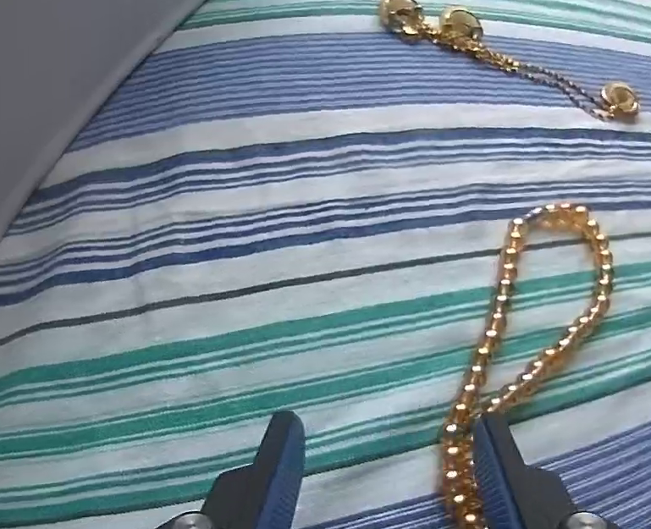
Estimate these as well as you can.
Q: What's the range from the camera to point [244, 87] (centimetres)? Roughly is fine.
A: 21 centimetres
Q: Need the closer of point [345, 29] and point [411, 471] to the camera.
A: Point [411, 471]
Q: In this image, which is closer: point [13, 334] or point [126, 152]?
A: Point [13, 334]
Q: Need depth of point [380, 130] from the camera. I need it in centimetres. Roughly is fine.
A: 21 centimetres
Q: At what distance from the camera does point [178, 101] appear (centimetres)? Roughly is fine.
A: 21 centimetres
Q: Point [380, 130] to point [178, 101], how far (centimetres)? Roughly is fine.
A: 9 centimetres
